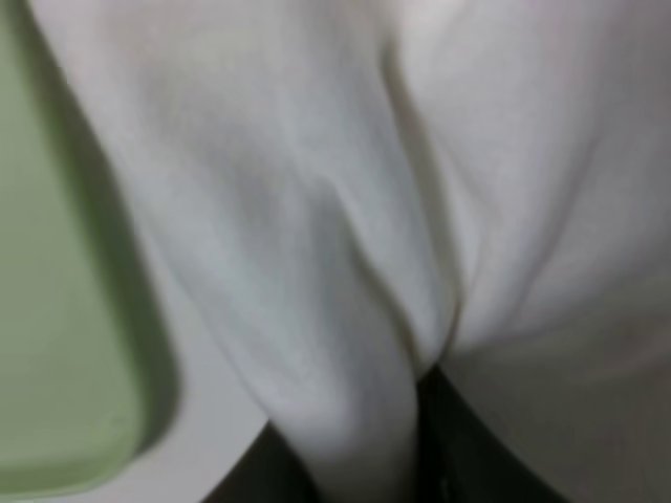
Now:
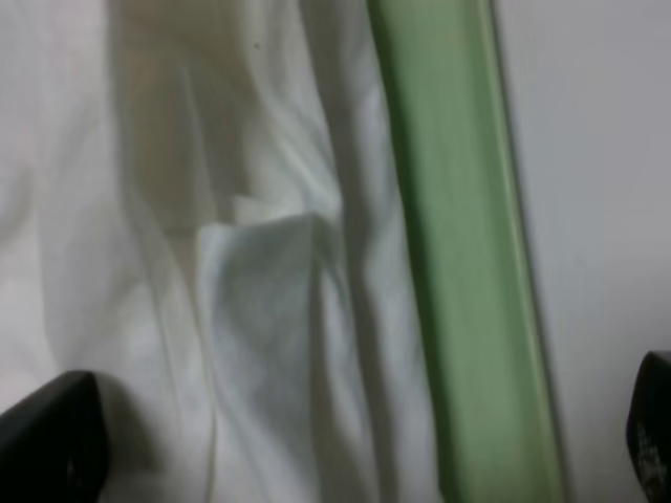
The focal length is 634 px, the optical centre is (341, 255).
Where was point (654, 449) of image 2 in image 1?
on the gripper
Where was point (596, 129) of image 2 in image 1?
out of view
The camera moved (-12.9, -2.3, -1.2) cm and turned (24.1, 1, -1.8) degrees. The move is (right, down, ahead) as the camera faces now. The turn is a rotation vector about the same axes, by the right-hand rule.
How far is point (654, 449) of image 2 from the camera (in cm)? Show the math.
In image 1: it moves with the camera, so can't triangulate
Depth by eye ~ 9.3 cm
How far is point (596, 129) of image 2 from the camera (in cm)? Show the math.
In image 1: out of view, so can't triangulate
Depth by eye ~ 17.5 cm
